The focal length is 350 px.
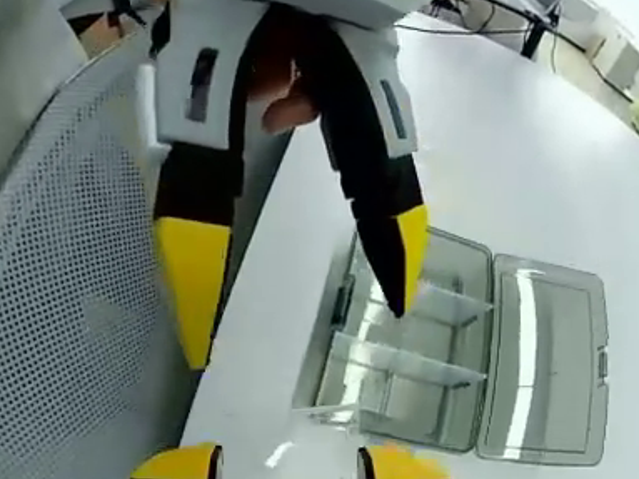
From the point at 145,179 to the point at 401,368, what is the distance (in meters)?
0.231

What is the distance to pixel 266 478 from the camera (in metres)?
0.203

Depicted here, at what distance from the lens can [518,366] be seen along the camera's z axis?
9.00 inches

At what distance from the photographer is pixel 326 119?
15.1cm

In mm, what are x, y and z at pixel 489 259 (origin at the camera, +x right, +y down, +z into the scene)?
(141, 12, 266)

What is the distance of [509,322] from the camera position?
0.249 meters

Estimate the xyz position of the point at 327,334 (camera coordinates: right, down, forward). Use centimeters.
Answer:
(0.7, 7.3, 26.5)

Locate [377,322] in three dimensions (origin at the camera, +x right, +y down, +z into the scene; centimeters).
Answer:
(4.8, 6.6, 27.4)

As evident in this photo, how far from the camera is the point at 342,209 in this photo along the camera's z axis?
32.8 centimetres

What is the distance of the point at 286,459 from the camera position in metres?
0.212

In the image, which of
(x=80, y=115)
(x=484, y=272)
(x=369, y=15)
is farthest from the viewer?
(x=484, y=272)

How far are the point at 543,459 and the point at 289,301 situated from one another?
23.8cm

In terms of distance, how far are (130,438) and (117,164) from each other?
0.622 ft

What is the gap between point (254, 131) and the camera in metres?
0.331

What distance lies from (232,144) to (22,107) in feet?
0.528

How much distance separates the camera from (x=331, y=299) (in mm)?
280

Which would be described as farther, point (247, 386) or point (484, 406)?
point (247, 386)

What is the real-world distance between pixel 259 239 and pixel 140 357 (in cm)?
14.0

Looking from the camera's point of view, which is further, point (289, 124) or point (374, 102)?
point (289, 124)

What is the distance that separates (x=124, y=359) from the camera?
0.198m

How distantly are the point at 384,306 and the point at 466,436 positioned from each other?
0.406 ft

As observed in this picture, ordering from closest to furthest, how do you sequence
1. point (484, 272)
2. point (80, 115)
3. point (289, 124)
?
point (289, 124)
point (80, 115)
point (484, 272)

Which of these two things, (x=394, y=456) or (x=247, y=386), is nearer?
(x=394, y=456)
